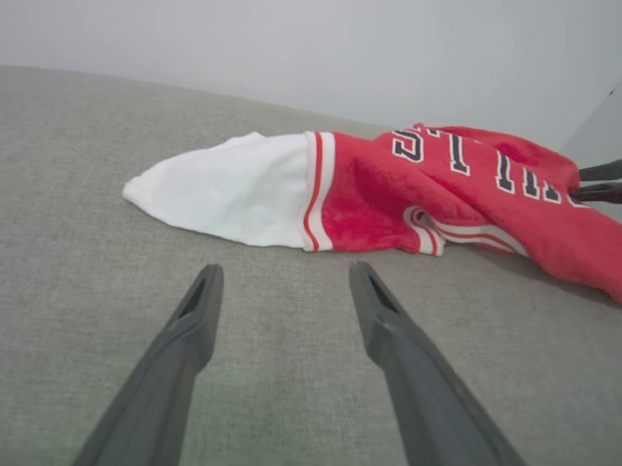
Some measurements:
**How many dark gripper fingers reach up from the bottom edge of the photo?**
There are two dark gripper fingers reaching up from the bottom edge.

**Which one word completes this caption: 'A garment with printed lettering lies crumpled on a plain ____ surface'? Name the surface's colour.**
Grey

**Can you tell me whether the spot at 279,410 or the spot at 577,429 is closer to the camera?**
The spot at 279,410.

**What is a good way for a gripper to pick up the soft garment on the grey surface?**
Pinch a fold or edge of the fabric and lift it gently so it doesn't snag or stretch.

